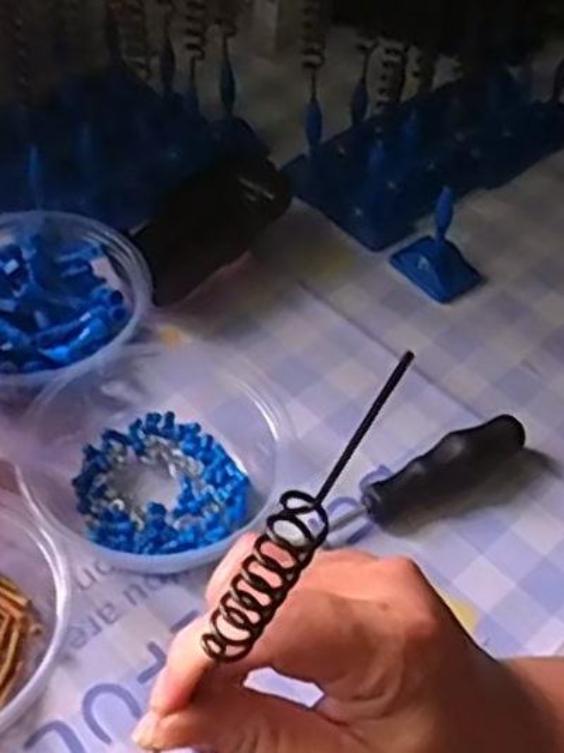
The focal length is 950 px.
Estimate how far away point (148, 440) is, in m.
0.436
